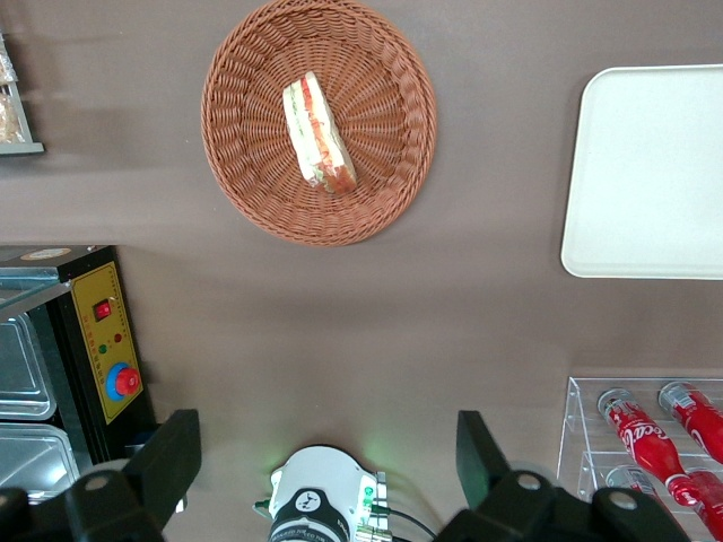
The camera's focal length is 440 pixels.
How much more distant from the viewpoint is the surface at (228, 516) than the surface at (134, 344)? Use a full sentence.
The depth of the surface at (228, 516) minus the depth of the surface at (134, 344) comes out to 110 mm.
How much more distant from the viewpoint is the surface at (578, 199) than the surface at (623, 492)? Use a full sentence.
The depth of the surface at (578, 199) minus the depth of the surface at (623, 492) comes out to 483 mm.
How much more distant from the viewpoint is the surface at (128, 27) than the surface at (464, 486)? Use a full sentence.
The depth of the surface at (128, 27) minus the depth of the surface at (464, 486) comes out to 437 mm.
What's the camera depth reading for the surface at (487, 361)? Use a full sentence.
The surface at (487, 361) appears at a camera distance of 675 mm.
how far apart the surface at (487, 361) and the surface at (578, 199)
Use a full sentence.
The vector from the surface at (487, 361) to the surface at (578, 199) has a length of 270 mm.
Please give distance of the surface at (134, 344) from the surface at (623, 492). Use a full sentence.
The actual distance between the surface at (134, 344) and the surface at (623, 492) is close to 777 mm.
